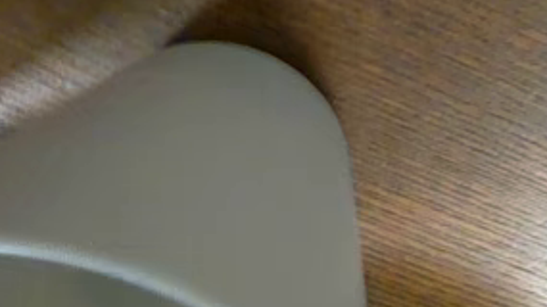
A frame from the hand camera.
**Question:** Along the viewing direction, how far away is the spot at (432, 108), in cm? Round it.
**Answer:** I'd estimate 14 cm.

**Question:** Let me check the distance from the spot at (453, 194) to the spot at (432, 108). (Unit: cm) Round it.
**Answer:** I get 2 cm.

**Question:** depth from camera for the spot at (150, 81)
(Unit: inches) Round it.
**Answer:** 4 in from the camera.

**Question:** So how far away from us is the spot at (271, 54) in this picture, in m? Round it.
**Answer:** It's about 0.14 m away.

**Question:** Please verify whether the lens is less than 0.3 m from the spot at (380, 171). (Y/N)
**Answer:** Y

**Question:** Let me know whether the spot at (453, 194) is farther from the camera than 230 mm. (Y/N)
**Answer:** N

